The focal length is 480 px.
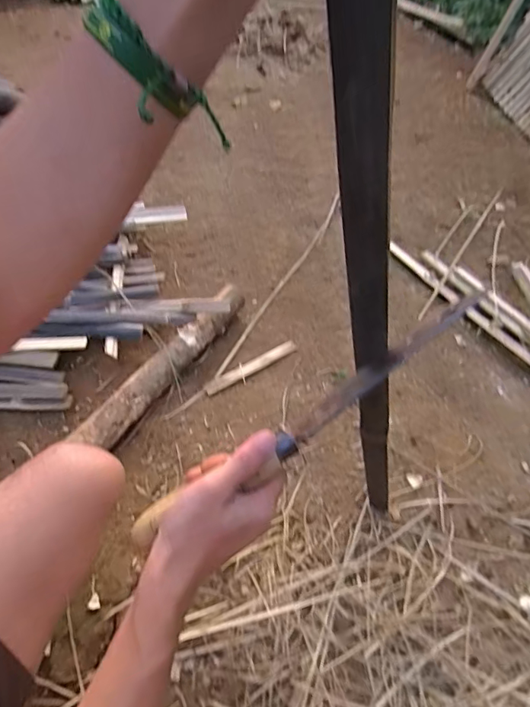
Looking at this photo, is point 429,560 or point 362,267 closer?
point 362,267

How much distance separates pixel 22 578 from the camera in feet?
1.45

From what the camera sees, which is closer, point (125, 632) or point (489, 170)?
point (125, 632)

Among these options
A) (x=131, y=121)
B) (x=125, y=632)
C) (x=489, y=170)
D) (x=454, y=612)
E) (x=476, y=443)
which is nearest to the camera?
(x=131, y=121)

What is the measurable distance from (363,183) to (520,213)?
1.61m

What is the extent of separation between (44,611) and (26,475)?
5.30 inches

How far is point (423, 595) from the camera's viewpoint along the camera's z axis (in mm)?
762

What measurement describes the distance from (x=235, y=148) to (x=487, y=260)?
3.067ft

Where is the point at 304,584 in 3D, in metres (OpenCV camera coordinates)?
(0.061, 0.354, 0.726)

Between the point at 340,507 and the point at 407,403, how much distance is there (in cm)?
30.3

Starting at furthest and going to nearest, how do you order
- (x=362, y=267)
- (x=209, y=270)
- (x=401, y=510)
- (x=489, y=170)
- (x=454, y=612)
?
1. (x=489, y=170)
2. (x=209, y=270)
3. (x=401, y=510)
4. (x=454, y=612)
5. (x=362, y=267)

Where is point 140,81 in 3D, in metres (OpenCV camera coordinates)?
(-0.059, -0.129, 0.231)

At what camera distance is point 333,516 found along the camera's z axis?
0.85m

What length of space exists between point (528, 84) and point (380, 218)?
7.668 ft

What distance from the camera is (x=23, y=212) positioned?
0.824ft

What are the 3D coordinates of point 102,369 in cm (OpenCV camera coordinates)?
(-34.2, 3.5, 99.8)

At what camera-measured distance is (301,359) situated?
1.09 m

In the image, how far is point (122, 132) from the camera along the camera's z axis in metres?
0.24

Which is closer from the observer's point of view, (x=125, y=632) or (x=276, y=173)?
(x=125, y=632)

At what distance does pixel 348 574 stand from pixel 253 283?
74.6 centimetres

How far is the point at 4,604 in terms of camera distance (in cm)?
43.0

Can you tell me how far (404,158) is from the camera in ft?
5.99

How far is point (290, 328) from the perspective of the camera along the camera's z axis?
3.819 ft
